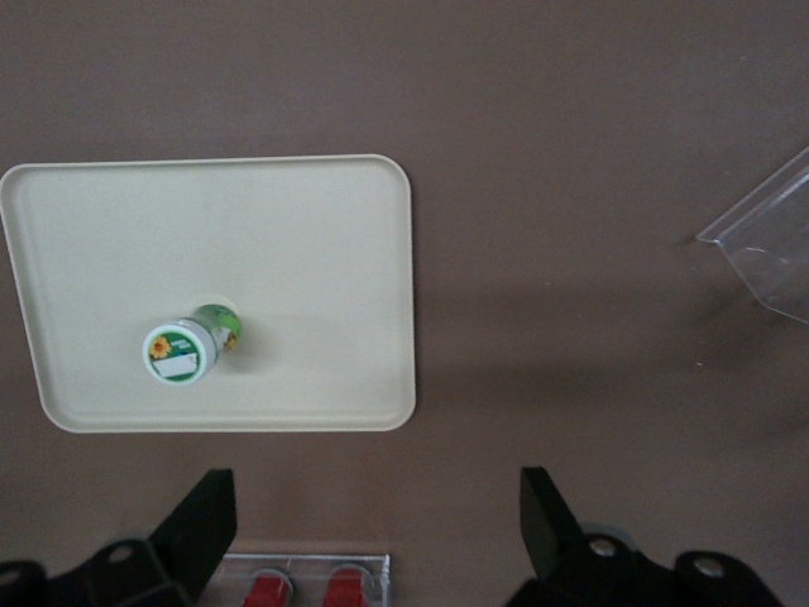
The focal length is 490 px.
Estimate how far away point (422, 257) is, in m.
0.46
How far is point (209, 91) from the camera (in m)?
0.44
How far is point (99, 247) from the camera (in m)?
0.47
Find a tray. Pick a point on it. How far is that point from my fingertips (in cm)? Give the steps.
Where the fingertips would meet: pixel (379, 471), depth ≈ 15.5 cm
Tray: pixel (296, 243), depth ≈ 46.3 cm
Forward = object depth − fingertip depth = 46.3 − 15.5 = 30.8 cm
Right of the fingertips ≈ -9.9 cm
Down from the fingertips ≈ -11.1 cm
Distance = √(forward² + right² + down²) = √(30.8² + (-9.9)² + (-11.1)²) = 34.2 cm
